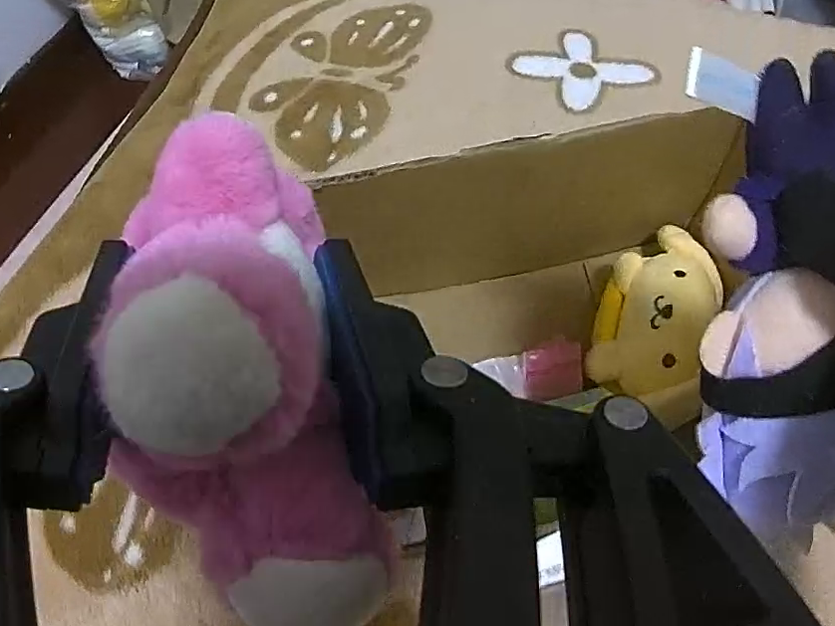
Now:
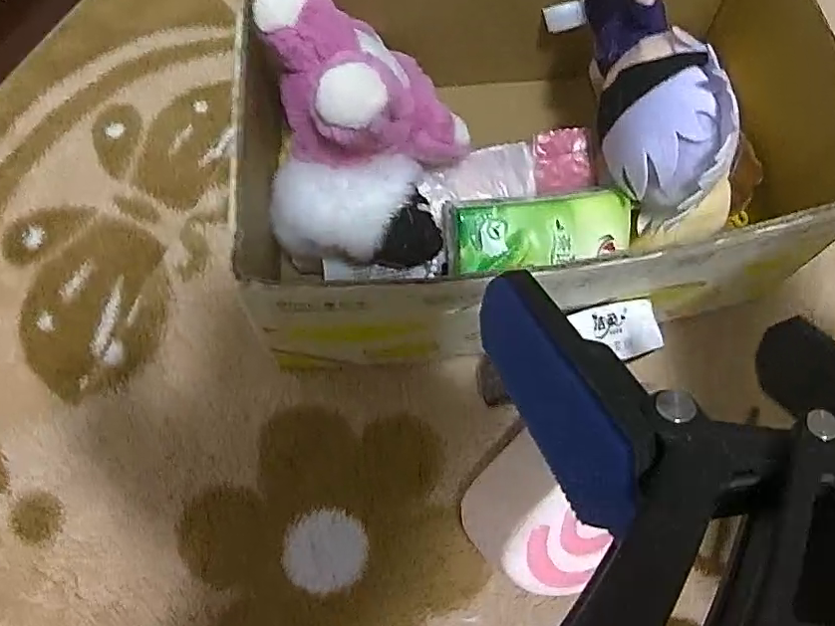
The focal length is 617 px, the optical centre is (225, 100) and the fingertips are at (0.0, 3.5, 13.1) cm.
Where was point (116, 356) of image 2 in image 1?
[135, 557]
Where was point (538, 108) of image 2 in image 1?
[531, 305]
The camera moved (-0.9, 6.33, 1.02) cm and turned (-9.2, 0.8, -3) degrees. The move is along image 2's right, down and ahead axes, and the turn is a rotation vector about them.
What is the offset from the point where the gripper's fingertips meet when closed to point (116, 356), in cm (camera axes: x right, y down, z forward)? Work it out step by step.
In image 1: (135, 557)
Lens distortion: too large to triangulate
Depth ≈ 25.8 cm
Right of the camera ≈ -5.0 cm
Down from the camera ≈ 11.6 cm
Offset = (right, down, depth) - fingertips = (-5.0, 11.6, 25.8) - (0.0, 3.5, 13.1) = (-5.0, 8.1, 12.7) cm
Between the fingers? no
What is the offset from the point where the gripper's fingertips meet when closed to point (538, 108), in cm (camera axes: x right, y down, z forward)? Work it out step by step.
In image 1: (531, 305)
Lens distortion: too large to triangulate
Depth ≈ 28.7 cm
Right of the camera ≈ 16.0 cm
Down from the camera ≈ 0.4 cm
Offset = (right, down, depth) - fingertips = (16.0, 0.4, 28.7) - (0.0, 3.5, 13.1) = (16.0, -3.1, 15.6) cm
Between the fingers? no
